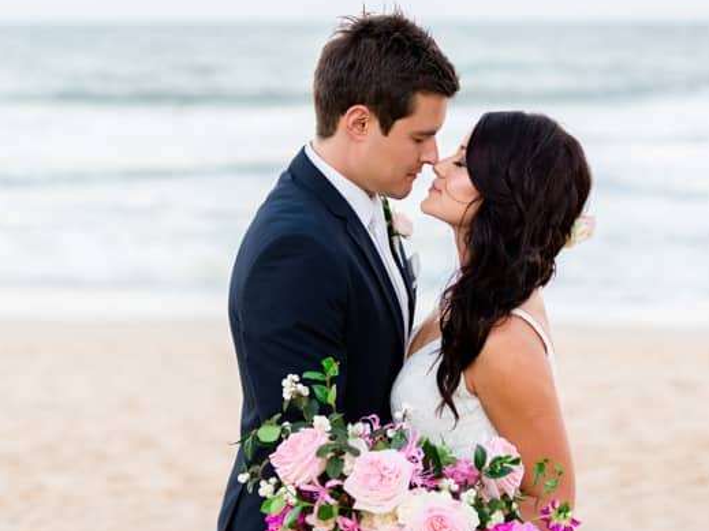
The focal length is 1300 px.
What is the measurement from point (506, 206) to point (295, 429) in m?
0.92

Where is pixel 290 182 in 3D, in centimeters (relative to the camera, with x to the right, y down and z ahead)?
(-16, -21, 333)

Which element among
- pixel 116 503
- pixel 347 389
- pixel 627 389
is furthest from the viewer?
pixel 627 389

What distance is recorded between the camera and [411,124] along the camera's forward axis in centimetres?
334

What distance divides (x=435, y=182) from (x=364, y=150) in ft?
1.03

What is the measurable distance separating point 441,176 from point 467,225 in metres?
0.17

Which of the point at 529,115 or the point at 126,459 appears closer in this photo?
the point at 529,115

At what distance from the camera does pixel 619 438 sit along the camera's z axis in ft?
29.6

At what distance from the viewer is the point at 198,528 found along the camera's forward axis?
7.66m

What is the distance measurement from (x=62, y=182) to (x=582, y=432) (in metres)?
15.6

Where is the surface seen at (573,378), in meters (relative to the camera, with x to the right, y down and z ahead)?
(1.73, 0.90, 10.32)

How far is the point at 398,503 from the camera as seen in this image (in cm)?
265

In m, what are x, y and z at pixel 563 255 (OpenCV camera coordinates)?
(2.46, -0.11, 15.27)

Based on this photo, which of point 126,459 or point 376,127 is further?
point 126,459

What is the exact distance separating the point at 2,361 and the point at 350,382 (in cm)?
822

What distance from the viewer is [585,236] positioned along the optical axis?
3.45m

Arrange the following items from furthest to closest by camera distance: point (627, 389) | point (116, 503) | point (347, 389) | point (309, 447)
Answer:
point (627, 389) → point (116, 503) → point (347, 389) → point (309, 447)

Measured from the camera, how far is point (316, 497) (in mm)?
2758

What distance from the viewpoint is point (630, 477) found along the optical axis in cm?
837

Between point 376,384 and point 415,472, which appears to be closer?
point 415,472

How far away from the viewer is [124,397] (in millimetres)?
10049

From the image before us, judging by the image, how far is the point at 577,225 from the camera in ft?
11.4

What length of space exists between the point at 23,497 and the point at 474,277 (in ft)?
18.0
